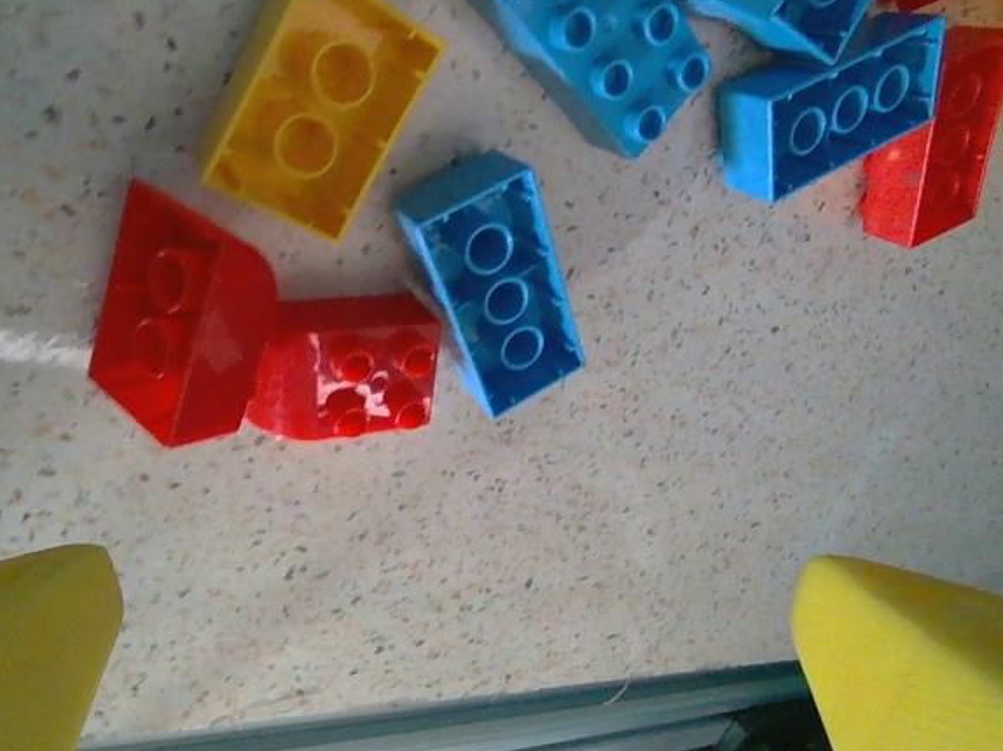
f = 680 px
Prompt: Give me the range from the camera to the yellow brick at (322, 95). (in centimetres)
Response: approx. 13.4 cm

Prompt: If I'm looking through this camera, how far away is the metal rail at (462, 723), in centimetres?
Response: approx. 29.6 cm

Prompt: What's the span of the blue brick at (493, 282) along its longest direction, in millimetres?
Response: approx. 67 mm

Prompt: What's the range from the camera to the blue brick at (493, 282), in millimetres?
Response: approx. 170 mm

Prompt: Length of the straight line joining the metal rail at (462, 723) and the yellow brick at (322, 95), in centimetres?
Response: approx. 27.3 cm

